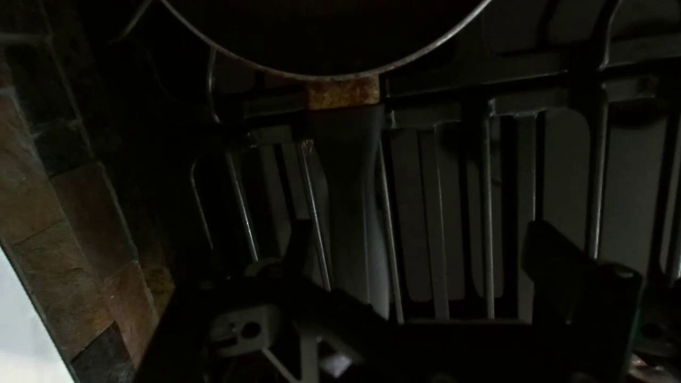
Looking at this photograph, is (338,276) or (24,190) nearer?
(338,276)

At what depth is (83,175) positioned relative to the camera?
0.325 m

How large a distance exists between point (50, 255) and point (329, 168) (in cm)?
23.7

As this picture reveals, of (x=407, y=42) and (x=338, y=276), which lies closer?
(x=407, y=42)

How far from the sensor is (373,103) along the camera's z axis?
0.659ft

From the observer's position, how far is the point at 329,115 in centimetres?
20.1

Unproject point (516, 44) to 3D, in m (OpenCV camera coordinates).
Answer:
(0.107, -0.092, 0.241)

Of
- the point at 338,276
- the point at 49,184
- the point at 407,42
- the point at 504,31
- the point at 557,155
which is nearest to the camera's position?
the point at 407,42

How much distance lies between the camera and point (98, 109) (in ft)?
1.066

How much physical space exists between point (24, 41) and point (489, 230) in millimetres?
360

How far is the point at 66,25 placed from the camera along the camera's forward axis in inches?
11.95

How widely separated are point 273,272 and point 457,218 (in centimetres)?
20.1

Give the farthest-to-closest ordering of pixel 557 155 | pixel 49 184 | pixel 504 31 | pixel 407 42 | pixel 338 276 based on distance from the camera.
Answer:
pixel 49 184
pixel 557 155
pixel 504 31
pixel 338 276
pixel 407 42

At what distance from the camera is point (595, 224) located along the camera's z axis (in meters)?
0.242

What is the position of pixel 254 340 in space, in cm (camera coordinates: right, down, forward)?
(-2.6, 4.4, 11.6)

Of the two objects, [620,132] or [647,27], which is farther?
[620,132]

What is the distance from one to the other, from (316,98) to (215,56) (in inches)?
3.19

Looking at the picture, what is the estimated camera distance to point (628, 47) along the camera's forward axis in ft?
0.758

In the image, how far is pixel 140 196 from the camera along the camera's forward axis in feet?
1.144

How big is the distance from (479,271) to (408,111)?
13.3 centimetres

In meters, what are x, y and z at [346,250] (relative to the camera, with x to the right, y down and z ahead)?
(0.002, 0.031, 0.208)

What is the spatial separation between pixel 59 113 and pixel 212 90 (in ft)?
0.519

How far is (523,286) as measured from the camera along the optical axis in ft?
0.982
